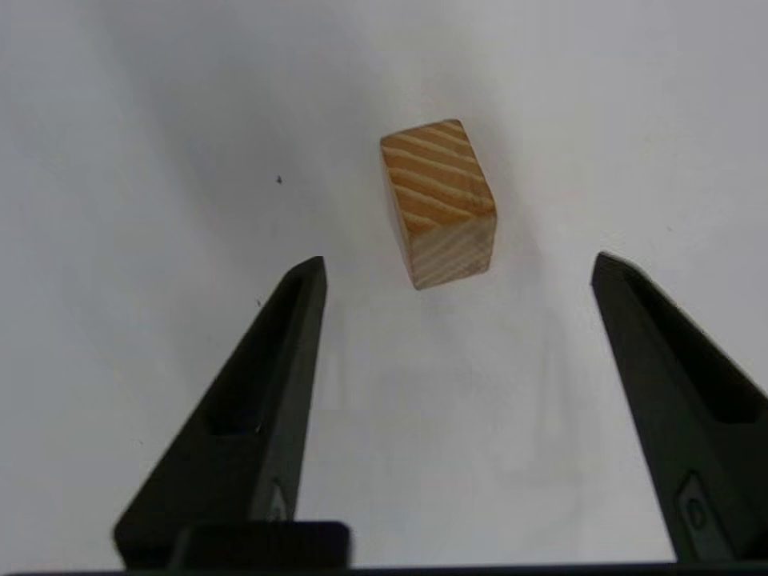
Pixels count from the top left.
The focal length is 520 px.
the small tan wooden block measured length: 0.047 meters
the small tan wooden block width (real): 0.025 meters
